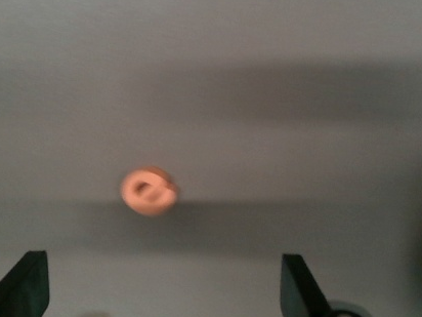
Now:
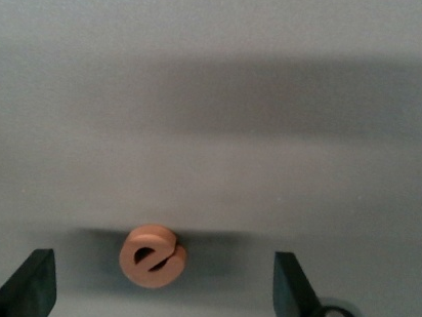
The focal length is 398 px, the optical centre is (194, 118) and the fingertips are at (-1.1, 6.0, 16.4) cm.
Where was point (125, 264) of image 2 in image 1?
[126, 193]
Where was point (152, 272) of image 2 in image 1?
[151, 202]
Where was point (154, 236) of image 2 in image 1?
[152, 174]
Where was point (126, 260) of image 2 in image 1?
[127, 190]
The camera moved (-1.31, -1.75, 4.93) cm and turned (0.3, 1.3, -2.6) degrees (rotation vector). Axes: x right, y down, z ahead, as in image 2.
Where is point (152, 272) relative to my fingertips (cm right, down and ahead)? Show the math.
Same point in image 1: (151, 202)
Lens distortion: small
Without the rotation = (151, 202) rotated by (-0.3, -1.3, 2.6) degrees = (138, 202)
Parallax in y = 202 - 272 = -70 px
Pixels from centre = 202 - 118 = 84 px
Depth = (focal length * move down - pixels from centre * move ahead) / parallax = (398 * (-1.75) - 84 * 4.93) / (-70) = (-696.5 - 414.12) / (-70) = -1110.62 / (-70) = 15.9 cm
Right of the camera = (x - centre x) * depth / focal length = (152 - 194) * 15.9 / 398 = -1.7 cm
Down from the camera = (y - centre y) * depth / focal length = (272 - 118) * 15.9 / 398 = 6.2 cm
From the fingertips = (right, down, depth) - fingertips = (-1.7, 6.2, 15.9) - (-1.1, 6.0, 16.4) = (-0.6, 0.2, -0.5) cm
Between the fingers? yes
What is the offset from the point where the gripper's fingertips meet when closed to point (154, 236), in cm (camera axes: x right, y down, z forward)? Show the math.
Same point in image 1: (152, 174)
Lens distortion: small
Without the rotation = (152, 174) rotated by (-0.3, -1.3, 2.6) degrees = (140, 174)
Parallax in y = 174 - 236 = -62 px
Pixels from centre = 174 - 118 = 56 px
Depth = (focal length * move down - pixels from centre * move ahead) / parallax = (398 * (-1.75) - 56 * 4.93) / (-62) = (-696.5 - 276.08) / (-62) = -972.58 / (-62) = 15.7 cm
Right of the camera = (x - centre x) * depth / focal length = (154 - 194) * 15.7 / 398 = -1.6 cm
Down from the camera = (y - centre y) * depth / focal length = (236 - 118) * 15.7 / 398 = 4.7 cm
From the fingertips = (right, down, depth) - fingertips = (-1.6, 4.7, 15.7) - (-1.1, 6.0, 16.4) = (-0.5, -1.3, -0.7) cm
Between the fingers? maybe
